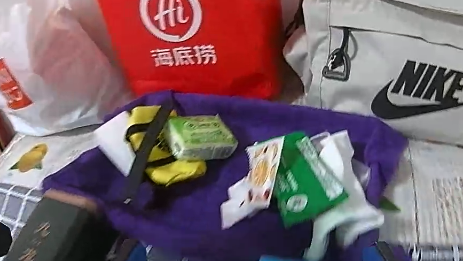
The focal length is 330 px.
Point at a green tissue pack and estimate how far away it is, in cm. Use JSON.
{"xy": [200, 136], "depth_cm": 35.5}
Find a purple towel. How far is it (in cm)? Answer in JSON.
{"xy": [195, 216], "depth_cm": 33.6}
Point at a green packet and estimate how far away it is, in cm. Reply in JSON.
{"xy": [305, 187], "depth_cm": 27.8}
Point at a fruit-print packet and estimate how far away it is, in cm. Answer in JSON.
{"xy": [263, 174], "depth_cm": 31.1}
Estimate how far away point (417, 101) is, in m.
0.344
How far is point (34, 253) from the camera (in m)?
0.251
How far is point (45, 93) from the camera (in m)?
0.404
